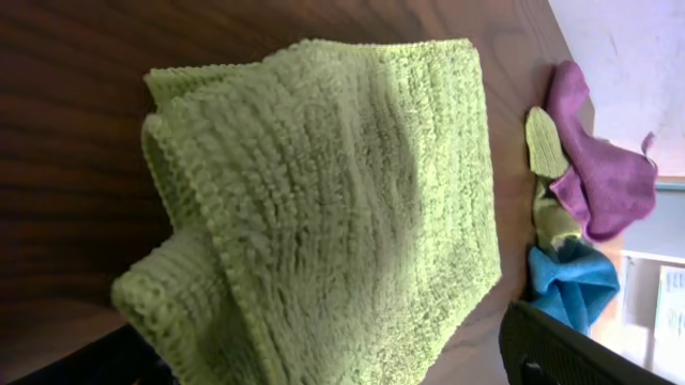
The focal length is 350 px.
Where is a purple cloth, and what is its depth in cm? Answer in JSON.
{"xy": [603, 190], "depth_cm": 35.0}
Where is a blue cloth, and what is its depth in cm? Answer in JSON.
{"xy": [574, 278], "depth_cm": 39.6}
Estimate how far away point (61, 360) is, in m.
0.060
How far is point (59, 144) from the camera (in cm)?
7.3
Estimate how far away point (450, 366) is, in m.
0.243
